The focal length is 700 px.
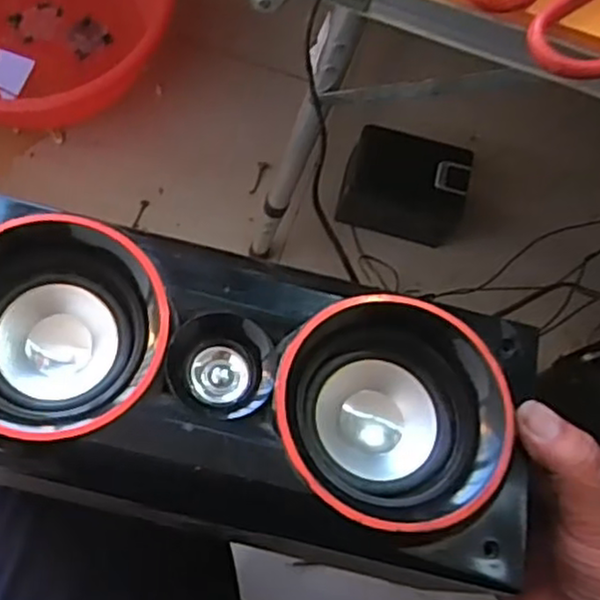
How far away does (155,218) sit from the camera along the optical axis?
3.032 feet

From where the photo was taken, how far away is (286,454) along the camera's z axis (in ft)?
0.919

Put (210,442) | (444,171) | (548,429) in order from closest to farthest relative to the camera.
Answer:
(210,442) → (548,429) → (444,171)

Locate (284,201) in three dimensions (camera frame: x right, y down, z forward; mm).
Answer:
(-20, -106, 763)

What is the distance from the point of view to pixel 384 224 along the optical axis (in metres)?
0.904

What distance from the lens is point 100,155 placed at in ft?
3.052

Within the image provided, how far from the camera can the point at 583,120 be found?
0.897 meters

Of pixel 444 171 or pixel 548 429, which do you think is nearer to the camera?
pixel 548 429

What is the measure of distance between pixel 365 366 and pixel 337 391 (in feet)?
0.057

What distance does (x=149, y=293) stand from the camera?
0.297 metres

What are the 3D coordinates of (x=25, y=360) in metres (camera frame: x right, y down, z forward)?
(-0.122, 0.027, 0.300)

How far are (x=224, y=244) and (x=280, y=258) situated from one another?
7.7 centimetres

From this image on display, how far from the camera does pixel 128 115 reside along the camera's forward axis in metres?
0.935

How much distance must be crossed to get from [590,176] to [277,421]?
0.727 m

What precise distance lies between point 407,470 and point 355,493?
0.081ft

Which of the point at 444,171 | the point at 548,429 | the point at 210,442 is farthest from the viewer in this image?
the point at 444,171

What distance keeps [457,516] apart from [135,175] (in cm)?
74.9

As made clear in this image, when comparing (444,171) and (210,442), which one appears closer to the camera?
(210,442)

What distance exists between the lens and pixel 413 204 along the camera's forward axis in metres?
0.890

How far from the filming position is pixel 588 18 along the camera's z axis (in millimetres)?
426

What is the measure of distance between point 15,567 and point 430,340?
25.1cm

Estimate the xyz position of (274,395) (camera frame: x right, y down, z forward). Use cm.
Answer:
(-1.2, 4.0, 29.0)
